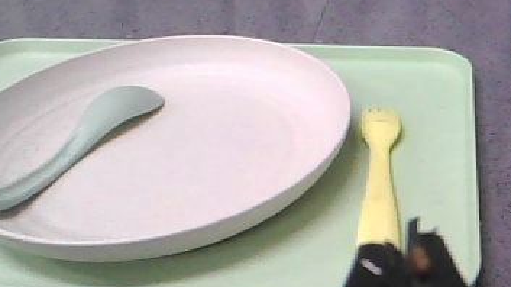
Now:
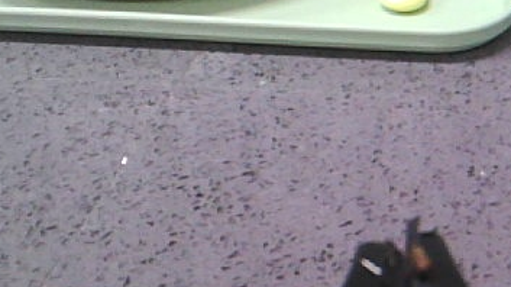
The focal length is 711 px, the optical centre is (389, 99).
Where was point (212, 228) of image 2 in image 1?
out of view
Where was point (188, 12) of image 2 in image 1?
[186, 270]
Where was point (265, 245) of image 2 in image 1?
out of view
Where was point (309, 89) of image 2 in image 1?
out of view
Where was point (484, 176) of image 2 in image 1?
out of view
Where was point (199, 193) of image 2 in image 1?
out of view
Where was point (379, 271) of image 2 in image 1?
on the gripper
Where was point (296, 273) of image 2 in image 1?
out of view
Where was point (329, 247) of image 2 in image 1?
out of view
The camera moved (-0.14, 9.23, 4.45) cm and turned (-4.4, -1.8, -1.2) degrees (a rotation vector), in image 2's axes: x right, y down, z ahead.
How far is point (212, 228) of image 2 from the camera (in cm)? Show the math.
In image 1: out of view, so can't triangulate
Depth by eye ≈ 20.5 cm
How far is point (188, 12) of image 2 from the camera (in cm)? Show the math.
In image 1: (186, 270)
Lens distortion: small
Without the rotation = (186, 270) rotated by (4.4, 1.8, 1.2) degrees = (210, 208)
Shift in y = 208 − 12 = 196 px
Pixels from centre = 208 − 99 = 109 px
Depth = (focal length × move down − pixels from centre × move ahead) / shift = (711 × 9.23 − 109 × 4.45) / 196 = (6562.53 − 485.05) / 196 = 6077.48 / 196 = 31.0 cm
